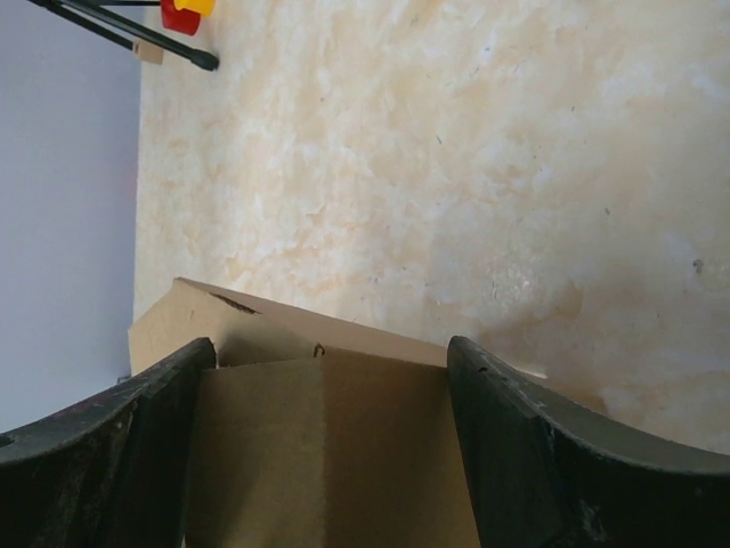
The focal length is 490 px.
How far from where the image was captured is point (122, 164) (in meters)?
0.761

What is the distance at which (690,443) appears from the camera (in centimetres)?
21.1

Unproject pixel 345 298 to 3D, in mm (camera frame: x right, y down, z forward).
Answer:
(-16, 19, 376)

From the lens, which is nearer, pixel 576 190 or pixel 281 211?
pixel 576 190

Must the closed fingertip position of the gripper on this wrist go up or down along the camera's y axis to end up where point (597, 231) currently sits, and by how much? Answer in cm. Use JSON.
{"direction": "up", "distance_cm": 4.2}

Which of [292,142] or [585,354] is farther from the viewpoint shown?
[292,142]

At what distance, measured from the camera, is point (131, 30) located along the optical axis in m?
0.499

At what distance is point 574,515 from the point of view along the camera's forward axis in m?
0.071

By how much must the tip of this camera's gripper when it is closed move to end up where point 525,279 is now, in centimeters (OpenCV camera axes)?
(9.5, -1.9, 11.8)

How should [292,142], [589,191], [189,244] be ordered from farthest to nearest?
[189,244]
[292,142]
[589,191]

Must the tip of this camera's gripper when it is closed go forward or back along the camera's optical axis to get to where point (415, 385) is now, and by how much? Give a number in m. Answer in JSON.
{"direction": "back", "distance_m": 0.020}

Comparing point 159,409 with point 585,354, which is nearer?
point 159,409

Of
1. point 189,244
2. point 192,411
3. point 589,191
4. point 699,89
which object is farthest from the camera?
point 189,244

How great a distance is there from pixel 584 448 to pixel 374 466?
0.181 ft

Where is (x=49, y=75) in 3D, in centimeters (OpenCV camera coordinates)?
(-44.7, -28.0, 67.4)

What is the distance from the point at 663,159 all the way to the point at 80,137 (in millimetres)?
759

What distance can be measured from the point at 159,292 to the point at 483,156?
20.91 inches

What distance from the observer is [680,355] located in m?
0.214

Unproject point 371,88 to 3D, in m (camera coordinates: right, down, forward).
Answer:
(0.004, -0.132, 0.351)

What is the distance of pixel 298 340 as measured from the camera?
4.54 inches

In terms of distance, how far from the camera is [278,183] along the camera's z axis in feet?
1.449

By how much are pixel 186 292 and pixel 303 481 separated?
0.102 m

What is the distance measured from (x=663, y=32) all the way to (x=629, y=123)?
0.127 feet

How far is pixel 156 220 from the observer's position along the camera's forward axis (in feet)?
2.200

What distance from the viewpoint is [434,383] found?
0.135 metres

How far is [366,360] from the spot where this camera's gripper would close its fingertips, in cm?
3.4
